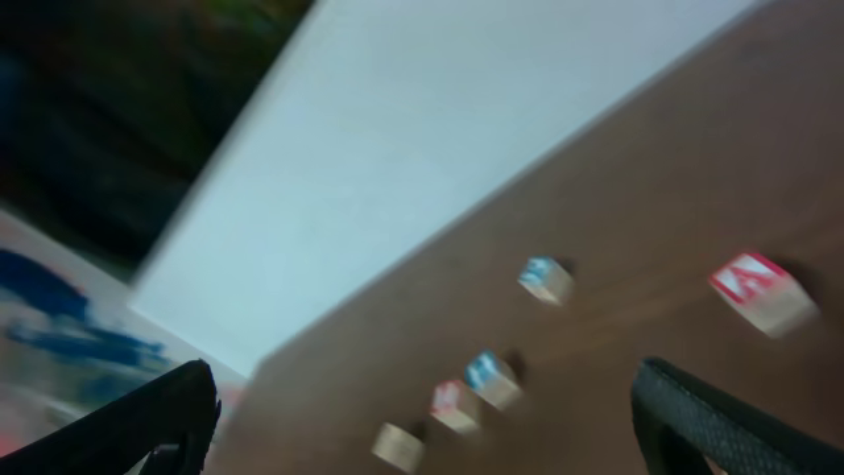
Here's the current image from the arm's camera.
In a depth map coloured red for near and blue for far, would the block @ <757, 288> be bluer than the cube @ <546, 279>?
no
Would a rightward sideways sweep of the gripper, in the camera's view, be the direction that could clip the cube @ <546, 279>?
yes
Using column numbers that increase to the right, is the column of the cube @ <546, 279> the smaller number compared with the block @ <757, 288>?
yes
If the block @ <757, 288> is the target, which direction of camera turn would worsen the aim, right or left?
left
